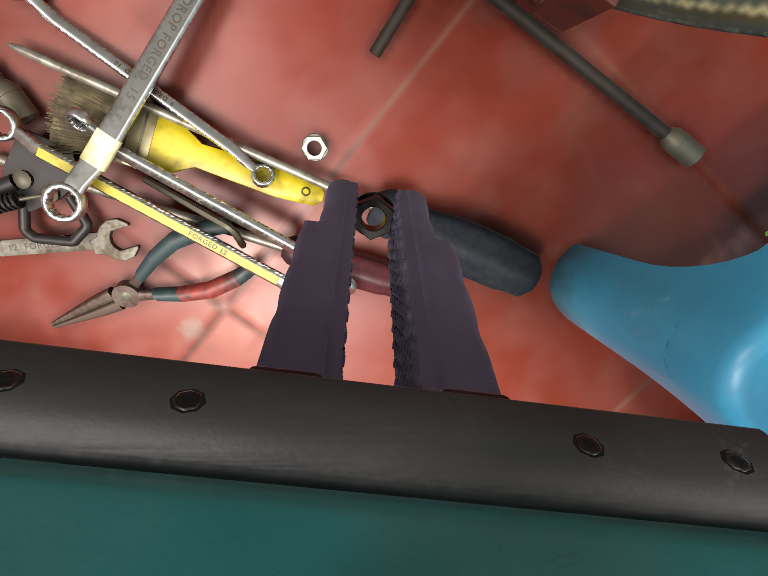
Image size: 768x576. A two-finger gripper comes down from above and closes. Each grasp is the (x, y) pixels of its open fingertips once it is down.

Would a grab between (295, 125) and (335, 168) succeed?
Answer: Yes

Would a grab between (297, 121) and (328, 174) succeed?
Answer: Yes

